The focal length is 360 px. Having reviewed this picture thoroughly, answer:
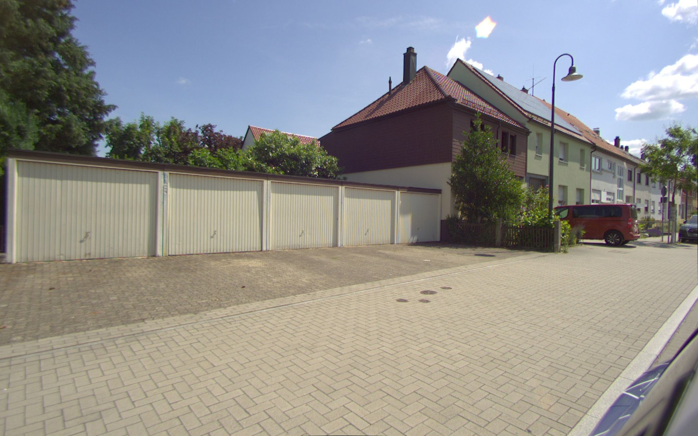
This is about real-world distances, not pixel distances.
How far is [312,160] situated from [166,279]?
12.3 meters

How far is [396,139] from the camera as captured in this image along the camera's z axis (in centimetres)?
1920

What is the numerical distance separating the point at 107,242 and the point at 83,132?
6537 millimetres

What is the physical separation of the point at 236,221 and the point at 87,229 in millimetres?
3624

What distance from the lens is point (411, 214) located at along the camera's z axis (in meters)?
15.7

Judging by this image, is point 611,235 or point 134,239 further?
point 611,235

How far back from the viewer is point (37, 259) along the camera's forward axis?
794cm

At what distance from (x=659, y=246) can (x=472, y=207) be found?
875 centimetres

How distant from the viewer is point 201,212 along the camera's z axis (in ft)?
33.2

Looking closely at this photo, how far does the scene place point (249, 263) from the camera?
878cm

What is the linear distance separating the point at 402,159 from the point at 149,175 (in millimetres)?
12524

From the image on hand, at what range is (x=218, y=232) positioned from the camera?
34.1 ft

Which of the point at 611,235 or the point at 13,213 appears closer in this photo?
the point at 13,213

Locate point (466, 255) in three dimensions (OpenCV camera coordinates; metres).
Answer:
(3.83, 1.25, 11.33)

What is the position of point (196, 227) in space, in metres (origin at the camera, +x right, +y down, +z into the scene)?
(-4.10, 0.36, 10.02)

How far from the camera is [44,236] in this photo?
8026 millimetres

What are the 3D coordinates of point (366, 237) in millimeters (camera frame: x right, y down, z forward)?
(862, 897, 14053)

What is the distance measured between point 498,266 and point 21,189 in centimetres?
1114

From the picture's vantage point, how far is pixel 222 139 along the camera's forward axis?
3390cm

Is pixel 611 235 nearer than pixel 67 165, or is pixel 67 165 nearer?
pixel 67 165

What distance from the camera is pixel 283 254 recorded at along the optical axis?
10431 millimetres

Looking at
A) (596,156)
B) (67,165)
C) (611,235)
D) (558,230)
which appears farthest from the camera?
(596,156)

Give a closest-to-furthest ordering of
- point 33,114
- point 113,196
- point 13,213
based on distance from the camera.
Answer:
point 13,213 → point 113,196 → point 33,114
